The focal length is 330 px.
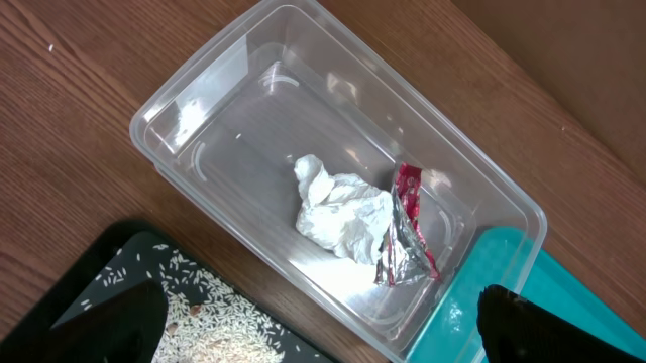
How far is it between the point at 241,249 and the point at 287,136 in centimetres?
12.6

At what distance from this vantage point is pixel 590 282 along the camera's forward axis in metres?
0.421

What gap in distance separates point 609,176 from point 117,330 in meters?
0.594

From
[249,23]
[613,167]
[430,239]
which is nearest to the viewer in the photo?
[249,23]

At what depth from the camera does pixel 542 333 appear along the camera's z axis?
6.9 cm

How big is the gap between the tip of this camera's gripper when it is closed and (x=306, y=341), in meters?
0.259

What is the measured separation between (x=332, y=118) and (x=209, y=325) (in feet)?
0.802

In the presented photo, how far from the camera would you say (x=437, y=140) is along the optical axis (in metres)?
0.311

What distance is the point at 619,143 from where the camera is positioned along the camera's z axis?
45.4 centimetres

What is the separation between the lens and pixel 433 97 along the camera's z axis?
41.3 centimetres

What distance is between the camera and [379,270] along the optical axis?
0.345 meters

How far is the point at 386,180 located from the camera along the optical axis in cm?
37.0

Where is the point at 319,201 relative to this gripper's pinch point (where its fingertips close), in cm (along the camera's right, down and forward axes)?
(-0.3, -1.6, 21.2)

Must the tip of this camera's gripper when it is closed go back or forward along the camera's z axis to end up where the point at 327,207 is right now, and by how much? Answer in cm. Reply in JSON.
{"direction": "forward", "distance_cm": 21.3}

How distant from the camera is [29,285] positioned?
28.0cm

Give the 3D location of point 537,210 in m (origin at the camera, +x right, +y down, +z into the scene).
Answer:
(0.190, 0.025, 0.290)

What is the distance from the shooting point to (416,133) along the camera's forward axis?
1.071 feet

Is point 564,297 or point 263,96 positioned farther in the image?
point 564,297

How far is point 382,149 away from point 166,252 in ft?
0.813

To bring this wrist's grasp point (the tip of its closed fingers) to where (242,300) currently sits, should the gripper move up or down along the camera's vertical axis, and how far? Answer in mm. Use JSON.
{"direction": "down", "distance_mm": 80}

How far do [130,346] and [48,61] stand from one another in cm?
35.5

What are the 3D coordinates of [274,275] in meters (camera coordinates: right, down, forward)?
(-0.050, 0.093, 0.328)

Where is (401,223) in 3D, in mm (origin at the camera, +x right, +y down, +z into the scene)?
(77, 41, 328)

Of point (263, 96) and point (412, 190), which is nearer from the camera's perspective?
point (412, 190)

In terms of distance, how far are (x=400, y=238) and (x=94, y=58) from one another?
354 millimetres

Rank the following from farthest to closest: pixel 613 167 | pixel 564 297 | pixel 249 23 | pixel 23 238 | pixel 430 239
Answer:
pixel 613 167, pixel 564 297, pixel 430 239, pixel 23 238, pixel 249 23
